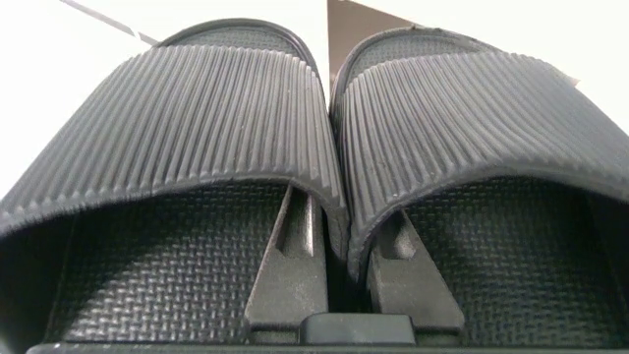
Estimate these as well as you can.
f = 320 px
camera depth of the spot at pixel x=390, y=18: 38.5 centimeters
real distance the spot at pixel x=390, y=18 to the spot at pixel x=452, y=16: 7.4 centimeters
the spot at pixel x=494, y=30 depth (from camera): 36.5 centimeters
